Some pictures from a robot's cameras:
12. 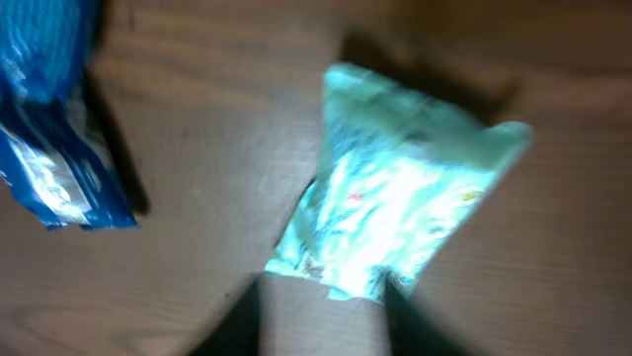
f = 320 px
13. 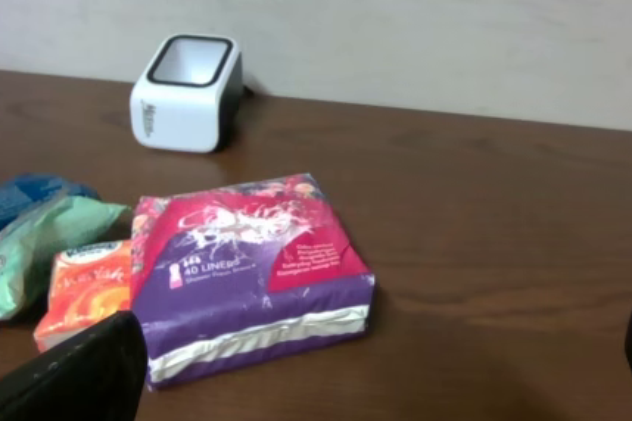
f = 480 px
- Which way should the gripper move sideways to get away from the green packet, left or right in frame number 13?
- right
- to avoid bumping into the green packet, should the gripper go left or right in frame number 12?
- left
